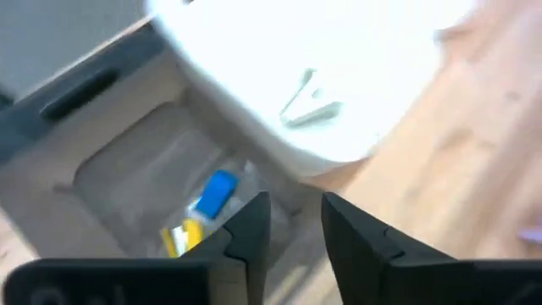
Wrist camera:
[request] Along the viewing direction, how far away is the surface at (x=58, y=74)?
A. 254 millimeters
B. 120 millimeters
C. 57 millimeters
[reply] A
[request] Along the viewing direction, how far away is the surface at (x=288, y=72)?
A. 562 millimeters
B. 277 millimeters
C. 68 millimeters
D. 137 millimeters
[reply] B
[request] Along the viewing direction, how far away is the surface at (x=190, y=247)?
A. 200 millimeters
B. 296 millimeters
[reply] A
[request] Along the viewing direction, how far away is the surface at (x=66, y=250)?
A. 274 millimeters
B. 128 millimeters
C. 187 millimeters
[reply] C
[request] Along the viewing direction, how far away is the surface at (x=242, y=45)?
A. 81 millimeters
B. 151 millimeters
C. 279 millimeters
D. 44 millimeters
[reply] C
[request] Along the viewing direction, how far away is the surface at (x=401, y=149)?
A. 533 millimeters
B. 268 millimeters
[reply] B
